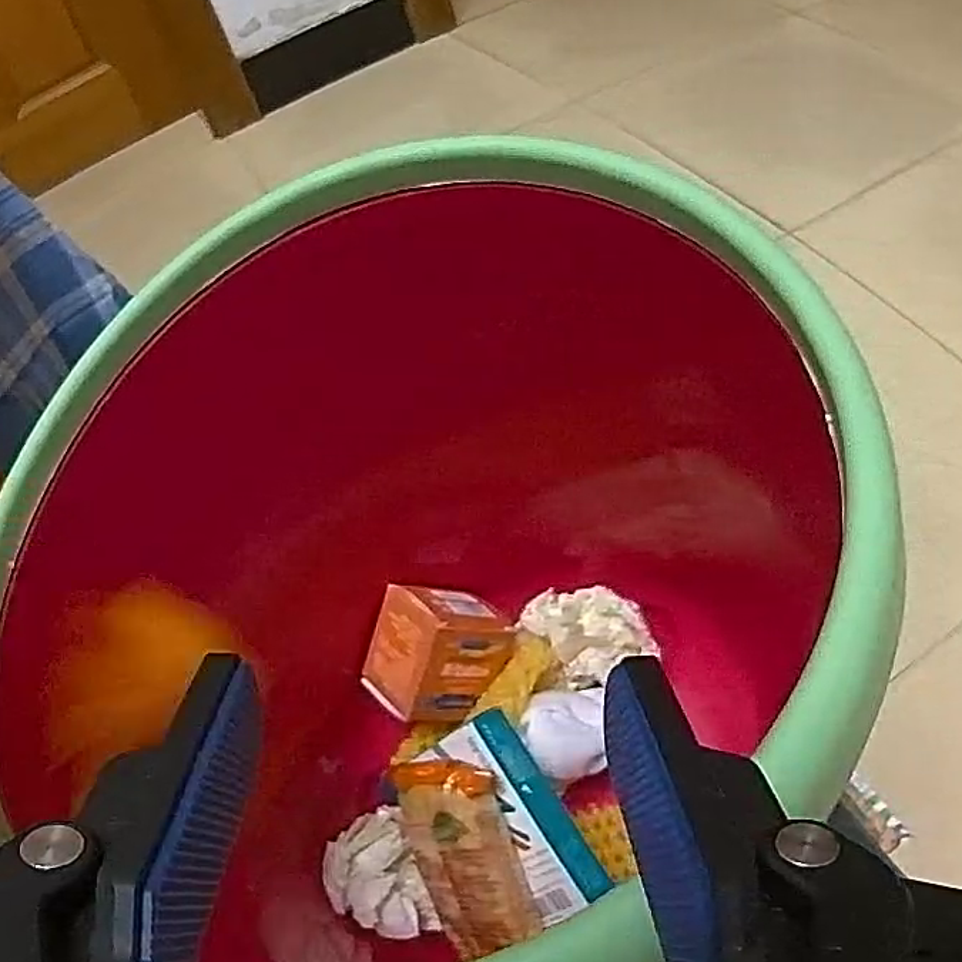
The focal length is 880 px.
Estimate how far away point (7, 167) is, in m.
1.607
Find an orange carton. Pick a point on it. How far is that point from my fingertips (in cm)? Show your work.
Where the fingertips would meet: pixel (447, 693), depth ≈ 12.9 cm
Orange carton: pixel (439, 647), depth ≈ 35.9 cm
Forward = object depth - fingertip depth = 35.9 - 12.9 = 23.0 cm
Right of the fingertips ≈ -0.1 cm
Down from the fingertips ≈ 4.5 cm
Distance = sqrt(forward^2 + right^2 + down^2) = sqrt(23.0^2 + (-0.1)^2 + 4.5^2) = 23.4 cm
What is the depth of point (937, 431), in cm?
76.2
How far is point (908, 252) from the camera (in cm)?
92.5
